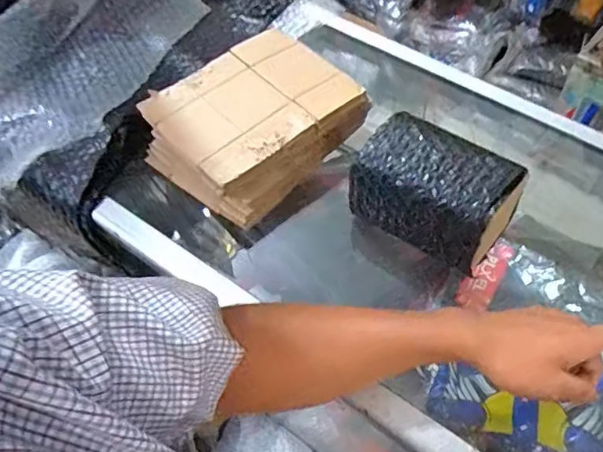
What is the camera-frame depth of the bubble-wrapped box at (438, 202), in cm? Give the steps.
Edge pixels: (357, 153), (506, 228)
Real size across the line of sight ≈ 16.3 cm
Apparent size = √((506 − 357)² + (228 − 153)²) = 167 px
Focal length ≈ 500 px
Distance from the camera = focal length × real size ÷ apparent size = 500 × 16.3 ÷ 167 = 48.8 cm
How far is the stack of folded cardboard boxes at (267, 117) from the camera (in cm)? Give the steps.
Edge pixels: (178, 188), (316, 53)
Real size across the line of sight ≈ 22.0 cm
Apparent size = √((316 − 178)² + (188 − 53)²) = 193 px
Distance from the camera = focal length × real size ÷ apparent size = 500 × 22.0 ÷ 193 = 57.0 cm
